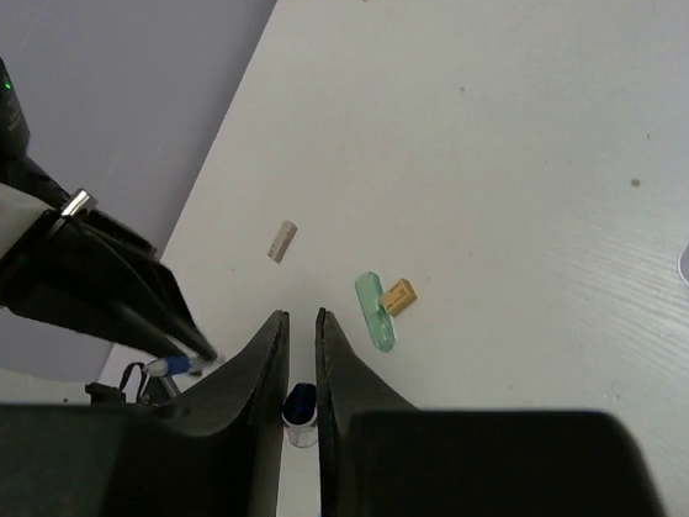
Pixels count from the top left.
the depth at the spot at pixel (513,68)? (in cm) Roughly 47.3 cm.
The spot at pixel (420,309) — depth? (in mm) It's about 470 mm away.
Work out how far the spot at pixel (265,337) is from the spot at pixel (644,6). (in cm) Just about 44.7 cm.
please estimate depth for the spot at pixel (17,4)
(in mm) About 681 mm from the camera.
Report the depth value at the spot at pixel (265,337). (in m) The spot at pixel (265,337) sits about 0.115 m away.
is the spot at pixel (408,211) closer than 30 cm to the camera No
